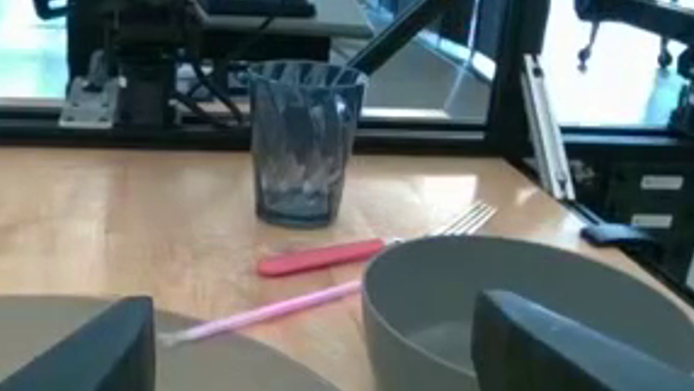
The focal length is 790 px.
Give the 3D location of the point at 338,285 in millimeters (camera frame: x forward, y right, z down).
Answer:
(530, -8, 60)

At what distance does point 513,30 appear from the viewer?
30.96 inches

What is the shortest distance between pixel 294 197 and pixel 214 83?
0.254m

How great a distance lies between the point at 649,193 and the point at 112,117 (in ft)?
1.869

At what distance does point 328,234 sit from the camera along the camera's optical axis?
606 millimetres

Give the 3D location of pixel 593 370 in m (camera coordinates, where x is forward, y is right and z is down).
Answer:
(0.083, 0.024, 0.017)

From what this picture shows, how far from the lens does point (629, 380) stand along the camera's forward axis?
0.081 metres

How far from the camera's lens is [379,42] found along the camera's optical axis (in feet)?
2.534

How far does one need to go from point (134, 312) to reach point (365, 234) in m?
0.519

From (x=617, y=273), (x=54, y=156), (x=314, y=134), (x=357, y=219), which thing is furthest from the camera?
(x=54, y=156)

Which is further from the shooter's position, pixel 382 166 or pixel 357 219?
pixel 382 166

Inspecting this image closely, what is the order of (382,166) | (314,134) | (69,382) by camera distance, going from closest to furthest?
(69,382)
(314,134)
(382,166)

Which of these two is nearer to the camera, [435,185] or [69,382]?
[69,382]

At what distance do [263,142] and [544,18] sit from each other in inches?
13.42

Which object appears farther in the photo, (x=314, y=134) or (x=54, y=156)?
(x=54, y=156)

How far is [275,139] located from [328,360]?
0.657 feet

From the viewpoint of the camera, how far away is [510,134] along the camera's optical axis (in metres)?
0.828

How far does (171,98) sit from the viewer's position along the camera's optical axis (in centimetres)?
75.5

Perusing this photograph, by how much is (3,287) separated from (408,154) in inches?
17.59

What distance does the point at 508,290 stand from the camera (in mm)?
481

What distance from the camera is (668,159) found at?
0.878 metres

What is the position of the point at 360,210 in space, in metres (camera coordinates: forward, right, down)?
(0.655, 0.008, 0.012)

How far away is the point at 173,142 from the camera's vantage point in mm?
748
